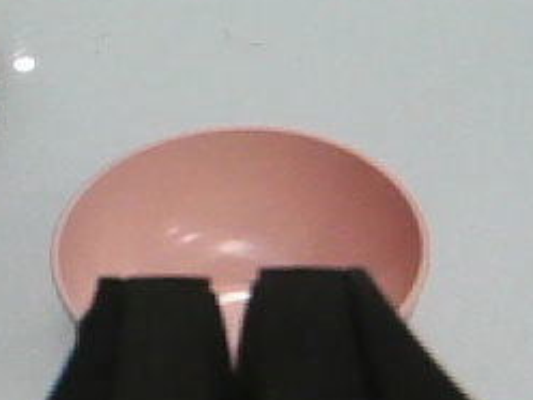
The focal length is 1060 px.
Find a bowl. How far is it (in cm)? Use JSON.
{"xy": [222, 205], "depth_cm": 43.8}
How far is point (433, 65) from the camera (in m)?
0.584
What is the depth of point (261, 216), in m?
0.438
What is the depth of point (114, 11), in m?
0.646
